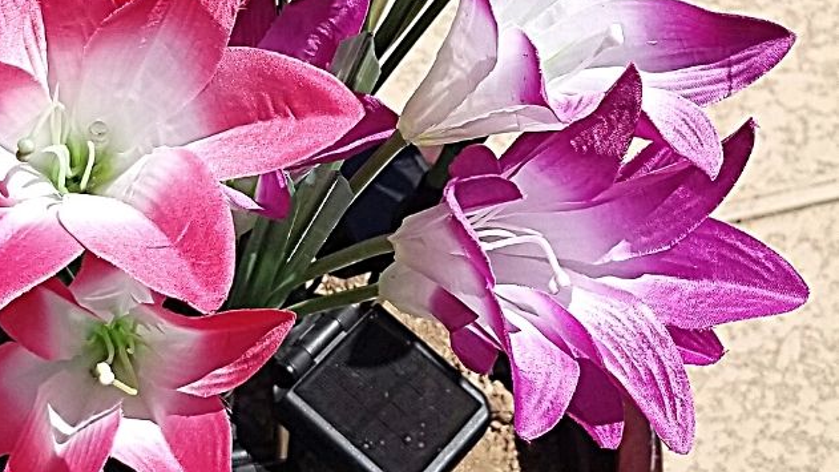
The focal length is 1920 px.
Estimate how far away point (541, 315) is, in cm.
42.7
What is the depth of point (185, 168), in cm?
39.6
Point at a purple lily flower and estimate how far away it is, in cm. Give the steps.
Position in the image: (588, 269)
Edge pixels: (396, 253), (807, 293)
Size in pixels = √((807 - 396)² + (293 - 253)²) = 413 px
True size ≈ 9.3 cm
Depth = focal length × true size / size in pixels = 1920 × 9.3 / 413 = 43.2 cm
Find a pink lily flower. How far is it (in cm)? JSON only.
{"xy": [95, 118], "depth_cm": 42.4}
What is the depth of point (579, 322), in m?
0.43
